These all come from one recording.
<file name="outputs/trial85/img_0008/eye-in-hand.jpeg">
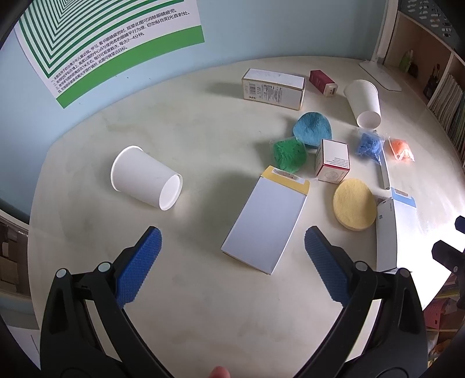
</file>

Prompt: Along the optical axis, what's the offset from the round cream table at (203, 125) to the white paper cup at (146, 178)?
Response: -100 millimetres

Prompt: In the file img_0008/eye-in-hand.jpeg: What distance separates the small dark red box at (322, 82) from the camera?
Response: 294 millimetres

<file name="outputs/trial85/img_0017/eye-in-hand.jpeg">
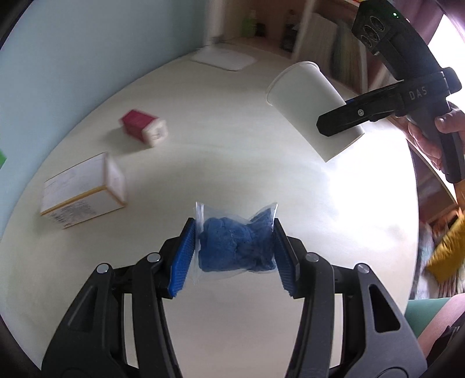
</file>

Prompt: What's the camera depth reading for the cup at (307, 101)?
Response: 137 millimetres

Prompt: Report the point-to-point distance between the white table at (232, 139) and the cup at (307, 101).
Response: 106 millimetres

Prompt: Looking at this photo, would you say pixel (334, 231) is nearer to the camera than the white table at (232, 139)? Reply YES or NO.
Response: YES

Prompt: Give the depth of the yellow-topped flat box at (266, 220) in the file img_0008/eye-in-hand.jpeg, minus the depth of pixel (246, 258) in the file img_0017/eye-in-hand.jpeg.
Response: 84 millimetres

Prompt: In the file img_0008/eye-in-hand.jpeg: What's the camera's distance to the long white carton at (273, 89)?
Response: 274 millimetres

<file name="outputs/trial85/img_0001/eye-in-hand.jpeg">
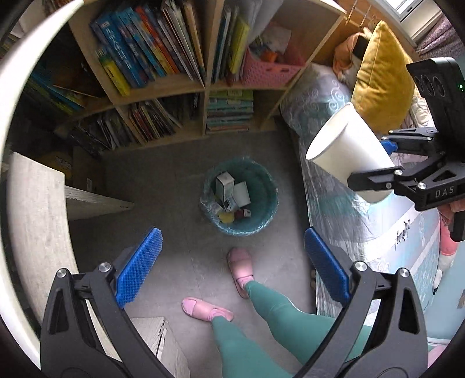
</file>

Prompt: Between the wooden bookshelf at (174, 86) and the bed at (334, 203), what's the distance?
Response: 666 millimetres

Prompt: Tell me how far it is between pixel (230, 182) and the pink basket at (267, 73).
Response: 372 millimetres

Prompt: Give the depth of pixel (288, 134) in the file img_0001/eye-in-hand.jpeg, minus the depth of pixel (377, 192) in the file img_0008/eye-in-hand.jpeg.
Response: 731 millimetres

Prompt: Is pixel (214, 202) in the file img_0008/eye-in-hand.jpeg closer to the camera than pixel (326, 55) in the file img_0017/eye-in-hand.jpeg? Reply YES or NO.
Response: YES

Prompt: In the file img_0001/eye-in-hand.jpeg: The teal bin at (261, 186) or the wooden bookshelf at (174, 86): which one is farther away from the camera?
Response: The teal bin

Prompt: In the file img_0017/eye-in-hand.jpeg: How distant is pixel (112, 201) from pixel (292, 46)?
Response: 683 millimetres

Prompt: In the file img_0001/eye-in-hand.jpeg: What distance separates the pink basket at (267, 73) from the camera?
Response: 442 millimetres

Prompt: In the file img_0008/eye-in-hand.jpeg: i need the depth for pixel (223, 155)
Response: 267 millimetres

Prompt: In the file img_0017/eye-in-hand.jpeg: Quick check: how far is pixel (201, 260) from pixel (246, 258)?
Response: 27 millimetres

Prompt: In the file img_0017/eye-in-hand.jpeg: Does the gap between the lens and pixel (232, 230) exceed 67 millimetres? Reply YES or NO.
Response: YES

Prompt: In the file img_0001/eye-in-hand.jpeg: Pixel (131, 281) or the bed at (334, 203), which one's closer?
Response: Pixel (131, 281)

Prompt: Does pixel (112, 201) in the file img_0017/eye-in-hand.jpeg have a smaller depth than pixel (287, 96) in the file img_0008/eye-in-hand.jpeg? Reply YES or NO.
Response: YES

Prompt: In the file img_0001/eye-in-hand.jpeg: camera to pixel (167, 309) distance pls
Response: 642 millimetres

